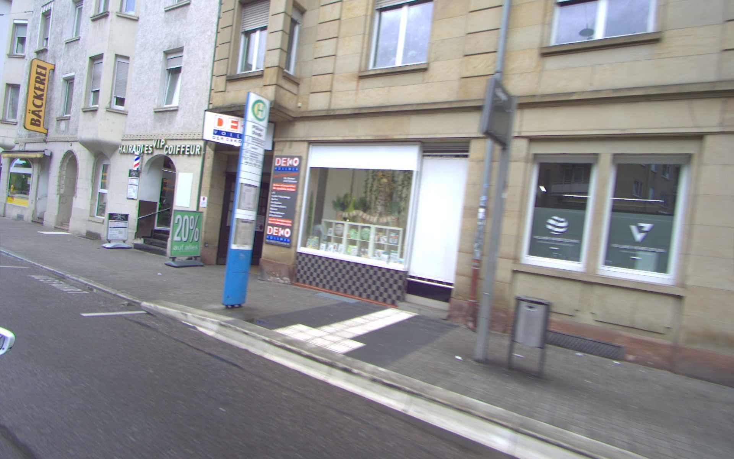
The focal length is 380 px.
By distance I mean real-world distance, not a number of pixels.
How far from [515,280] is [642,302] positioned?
6.00ft

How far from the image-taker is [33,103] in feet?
54.1

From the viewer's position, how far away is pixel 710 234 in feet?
17.2

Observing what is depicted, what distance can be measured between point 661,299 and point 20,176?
88.5ft

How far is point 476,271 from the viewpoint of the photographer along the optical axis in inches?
266

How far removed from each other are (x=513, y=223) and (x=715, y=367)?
10.7 ft

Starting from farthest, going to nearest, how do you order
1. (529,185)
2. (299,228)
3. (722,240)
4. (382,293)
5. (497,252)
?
(299,228), (382,293), (529,185), (722,240), (497,252)

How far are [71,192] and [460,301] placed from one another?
17716mm

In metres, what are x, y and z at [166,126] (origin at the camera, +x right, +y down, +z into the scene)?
(-6.54, -3.54, 12.23)

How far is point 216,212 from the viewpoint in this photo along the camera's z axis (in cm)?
1127

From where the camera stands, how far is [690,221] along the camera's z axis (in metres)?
5.44

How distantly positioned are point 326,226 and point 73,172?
44.6 feet

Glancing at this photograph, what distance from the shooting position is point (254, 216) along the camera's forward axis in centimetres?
646

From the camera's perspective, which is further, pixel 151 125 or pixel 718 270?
pixel 151 125

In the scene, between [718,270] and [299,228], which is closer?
[718,270]

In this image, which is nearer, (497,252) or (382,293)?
(497,252)

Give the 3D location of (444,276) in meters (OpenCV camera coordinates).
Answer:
(1.51, 0.71, 7.52)

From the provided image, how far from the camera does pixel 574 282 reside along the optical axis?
612 cm

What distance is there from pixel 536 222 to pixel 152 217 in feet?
40.6

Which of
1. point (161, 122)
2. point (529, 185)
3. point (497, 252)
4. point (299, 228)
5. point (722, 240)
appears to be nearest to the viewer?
point (497, 252)

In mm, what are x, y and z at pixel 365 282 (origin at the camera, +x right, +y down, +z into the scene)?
(-68, 880, 8184)

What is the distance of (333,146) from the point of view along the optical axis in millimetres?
8882

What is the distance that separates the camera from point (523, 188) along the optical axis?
6.59m
